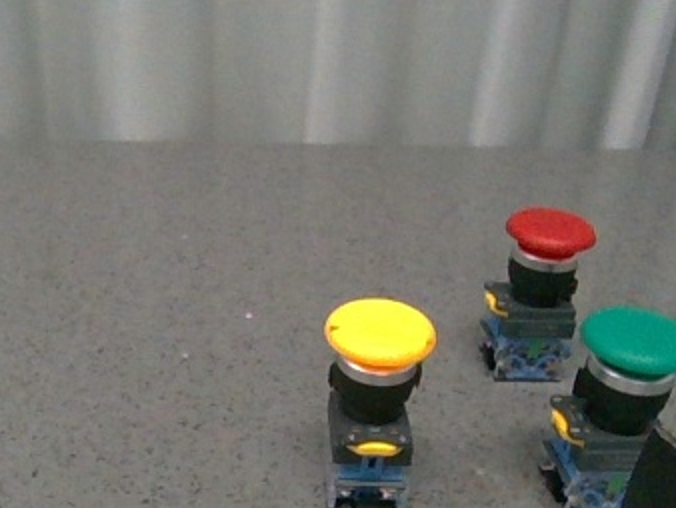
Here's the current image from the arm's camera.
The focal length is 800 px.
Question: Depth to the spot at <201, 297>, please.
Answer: The spot at <201, 297> sits about 44 centimeters away.

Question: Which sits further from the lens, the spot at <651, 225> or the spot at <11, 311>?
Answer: I think the spot at <651, 225>.

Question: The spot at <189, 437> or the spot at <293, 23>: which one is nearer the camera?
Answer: I'd say the spot at <189, 437>.

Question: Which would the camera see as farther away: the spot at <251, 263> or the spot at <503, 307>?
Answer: The spot at <251, 263>, by depth.

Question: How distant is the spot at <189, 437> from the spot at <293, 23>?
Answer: Somewhere around 42 centimeters.

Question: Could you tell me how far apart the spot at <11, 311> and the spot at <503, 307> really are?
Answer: Roughly 25 centimeters.

